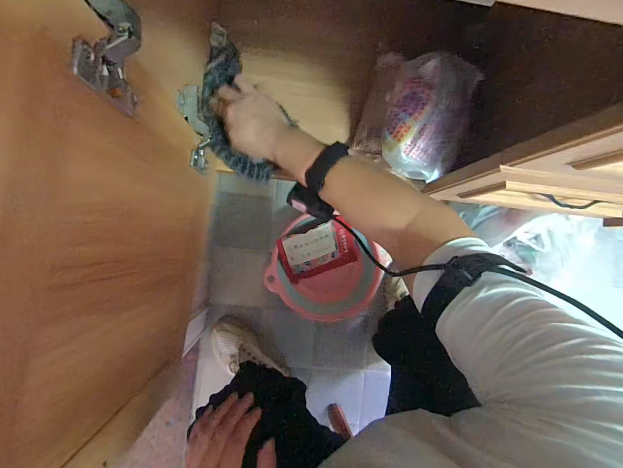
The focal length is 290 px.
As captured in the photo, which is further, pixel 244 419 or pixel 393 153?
pixel 393 153

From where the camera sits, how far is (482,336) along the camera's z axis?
226mm

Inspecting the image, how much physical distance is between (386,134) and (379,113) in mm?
56

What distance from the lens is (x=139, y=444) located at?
732 mm

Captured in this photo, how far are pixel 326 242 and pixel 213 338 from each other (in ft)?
1.25

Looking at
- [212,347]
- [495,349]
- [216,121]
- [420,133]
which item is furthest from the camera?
[212,347]

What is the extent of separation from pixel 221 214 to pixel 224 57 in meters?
0.41

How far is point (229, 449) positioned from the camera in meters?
0.30

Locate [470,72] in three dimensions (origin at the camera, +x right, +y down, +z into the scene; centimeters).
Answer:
(20.7, -21.0, 38.2)

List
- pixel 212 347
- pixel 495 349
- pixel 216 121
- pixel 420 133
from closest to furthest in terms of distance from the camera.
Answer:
pixel 495 349 < pixel 420 133 < pixel 216 121 < pixel 212 347

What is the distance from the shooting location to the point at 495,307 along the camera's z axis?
0.767 ft

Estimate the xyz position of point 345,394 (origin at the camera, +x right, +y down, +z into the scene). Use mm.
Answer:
(92, 439, 802)

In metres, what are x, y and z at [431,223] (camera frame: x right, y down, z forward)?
(0.126, -0.011, 0.307)

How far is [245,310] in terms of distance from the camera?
0.77 m

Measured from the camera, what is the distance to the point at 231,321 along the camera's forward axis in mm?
765

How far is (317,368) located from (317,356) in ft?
0.10

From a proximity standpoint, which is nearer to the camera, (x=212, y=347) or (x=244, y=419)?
(x=244, y=419)

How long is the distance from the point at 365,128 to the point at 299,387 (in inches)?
17.57

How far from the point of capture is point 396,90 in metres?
0.40

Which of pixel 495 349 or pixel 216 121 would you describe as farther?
pixel 216 121

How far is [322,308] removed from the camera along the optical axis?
2.661 feet

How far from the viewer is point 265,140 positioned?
1.317 ft

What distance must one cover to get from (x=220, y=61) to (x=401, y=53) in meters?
0.27
